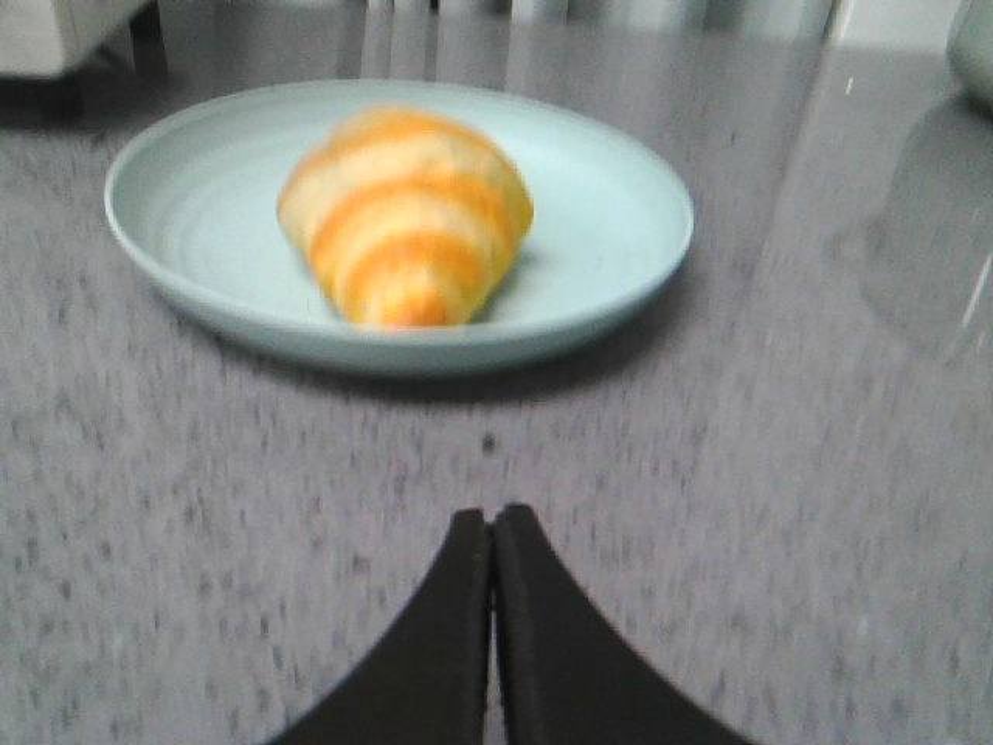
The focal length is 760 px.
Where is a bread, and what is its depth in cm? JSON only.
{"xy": [408, 213], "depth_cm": 22.5}
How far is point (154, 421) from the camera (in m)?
0.201
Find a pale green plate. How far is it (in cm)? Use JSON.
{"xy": [194, 185], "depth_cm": 29.0}
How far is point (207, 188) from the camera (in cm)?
29.3
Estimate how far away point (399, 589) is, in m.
0.166
